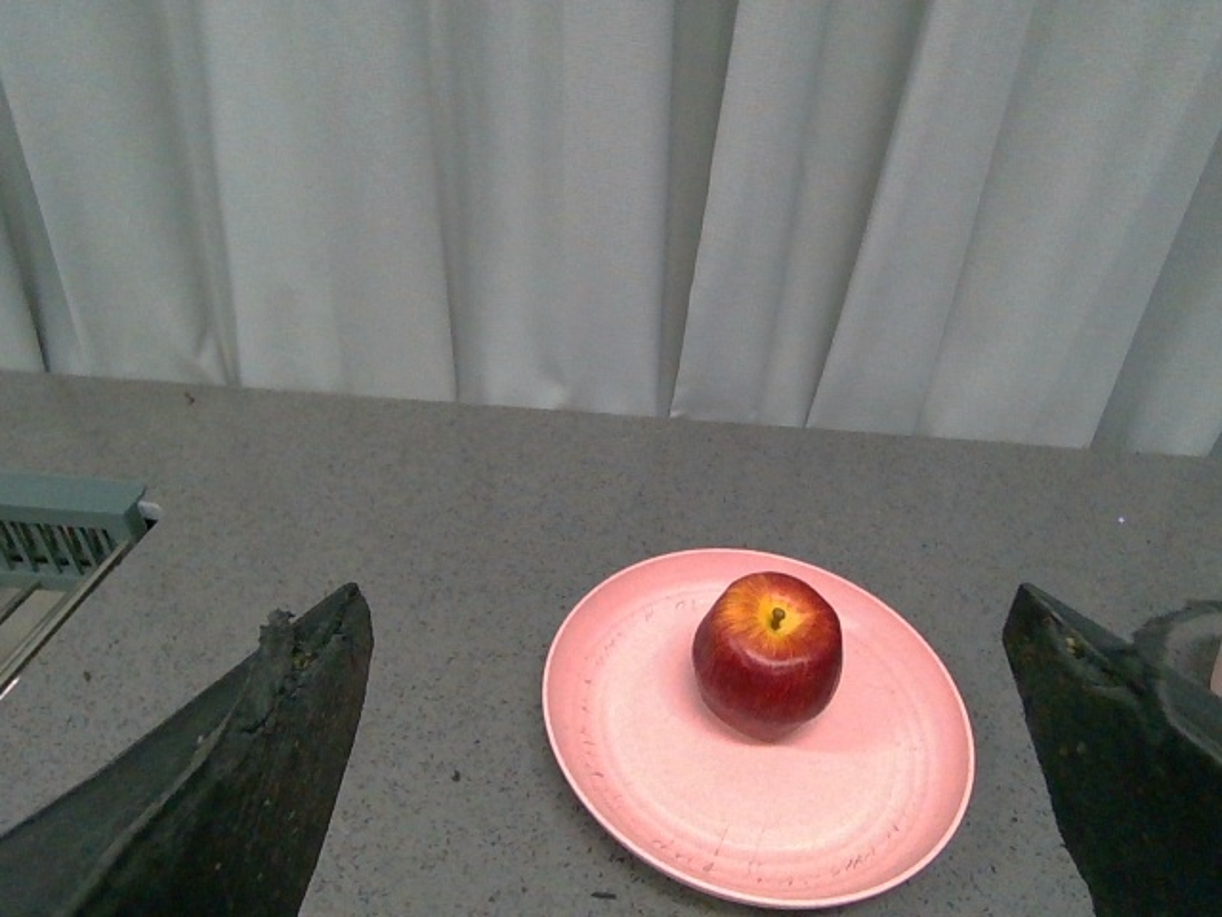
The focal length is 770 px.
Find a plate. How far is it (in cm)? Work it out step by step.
Pixel: (650, 767)
Endpoints: (548, 652), (966, 804)
Size in the image = sqrt((966 - 548)^2 + (804 - 652)^2) = 445 px
Actual size ≈ 22.4 cm
Depth = focal length * actual size / size in the image = 770 * 22.4 / 445 = 38.8 cm
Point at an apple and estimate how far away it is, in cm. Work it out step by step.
Pixel: (766, 654)
Endpoints: (722, 718), (816, 593)
Size in the image = sqrt((816 - 722)^2 + (718 - 593)^2) = 156 px
Actual size ≈ 8.2 cm
Depth = focal length * actual size / size in the image = 770 * 8.2 / 156 = 40.5 cm
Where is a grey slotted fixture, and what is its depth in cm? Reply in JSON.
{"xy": [67, 524], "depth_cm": 57.2}
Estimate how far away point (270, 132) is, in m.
0.601
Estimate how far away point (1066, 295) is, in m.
0.628
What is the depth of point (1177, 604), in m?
0.537
